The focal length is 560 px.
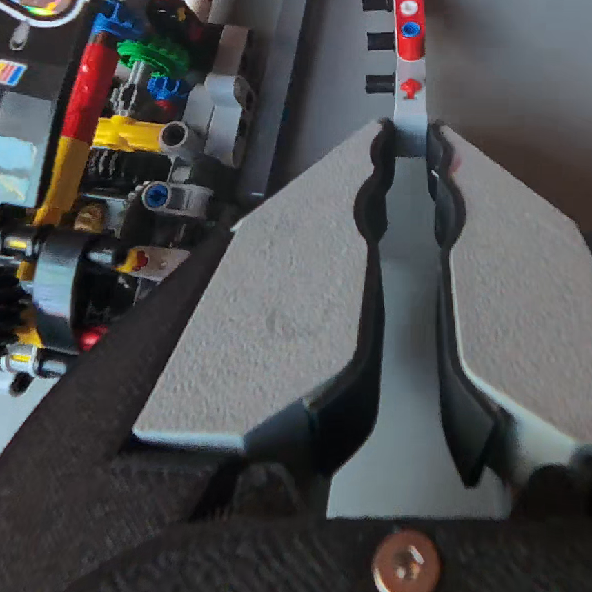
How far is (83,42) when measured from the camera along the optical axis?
11.4cm

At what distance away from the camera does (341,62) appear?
0.16 metres

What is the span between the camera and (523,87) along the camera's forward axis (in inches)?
5.71

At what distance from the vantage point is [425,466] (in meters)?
0.15

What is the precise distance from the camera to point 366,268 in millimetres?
89

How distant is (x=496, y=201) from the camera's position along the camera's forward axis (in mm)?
96

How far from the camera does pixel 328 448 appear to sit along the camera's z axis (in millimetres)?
78

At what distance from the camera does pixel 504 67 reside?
147 mm
